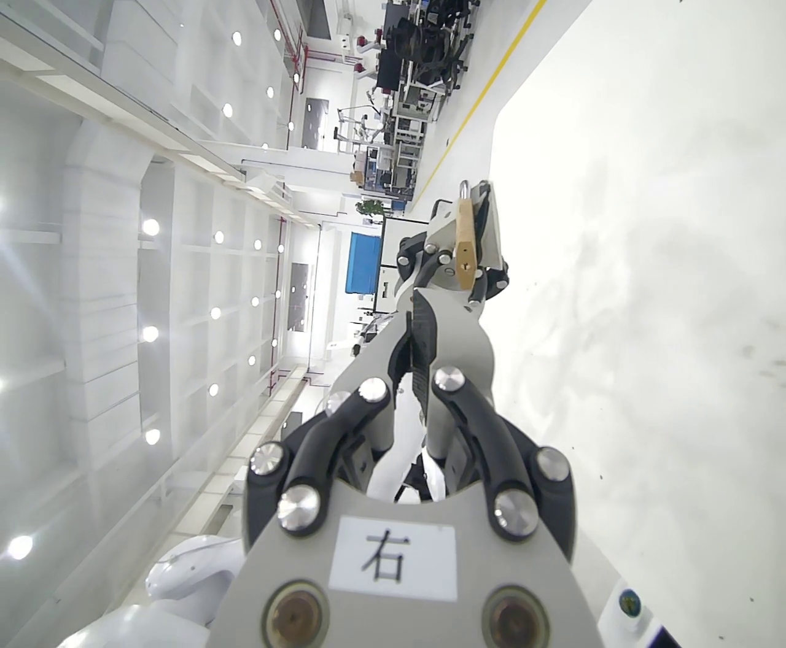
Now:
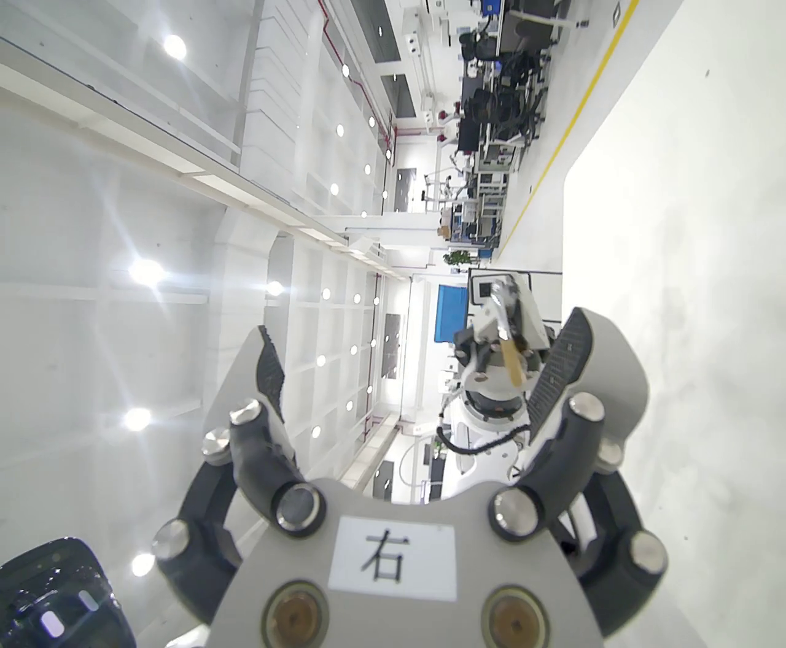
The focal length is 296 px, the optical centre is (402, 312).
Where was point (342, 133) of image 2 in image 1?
[239, 42]
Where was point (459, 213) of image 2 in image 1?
[373, 159]
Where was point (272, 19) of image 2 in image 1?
out of view
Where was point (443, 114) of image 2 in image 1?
[362, 40]
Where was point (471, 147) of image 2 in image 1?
[391, 85]
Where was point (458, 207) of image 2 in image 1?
[373, 152]
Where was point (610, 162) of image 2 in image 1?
[545, 100]
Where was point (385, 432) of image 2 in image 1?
[293, 385]
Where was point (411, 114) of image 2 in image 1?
[325, 35]
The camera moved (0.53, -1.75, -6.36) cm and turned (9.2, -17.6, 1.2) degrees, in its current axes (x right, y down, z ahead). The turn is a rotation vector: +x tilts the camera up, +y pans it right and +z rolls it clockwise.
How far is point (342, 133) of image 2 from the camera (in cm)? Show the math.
In image 1: (239, 42)
Lens distortion: too large to triangulate
Depth ≈ 614.3 cm
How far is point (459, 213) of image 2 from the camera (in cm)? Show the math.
In image 1: (373, 159)
Lens distortion: small
Corrected for the turn = (373, 159) rotated by (-9.2, 17.6, -1.2) degrees = (461, 213)
Disparity in x = 461 - 459 = 2 px, too small to triangulate
Depth ≈ 630.3 cm
